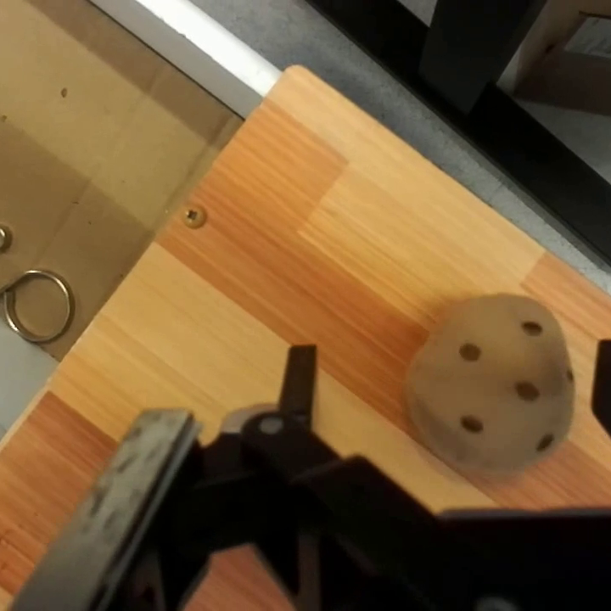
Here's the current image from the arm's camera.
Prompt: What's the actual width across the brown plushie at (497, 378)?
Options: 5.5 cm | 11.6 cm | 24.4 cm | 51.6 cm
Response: 5.5 cm

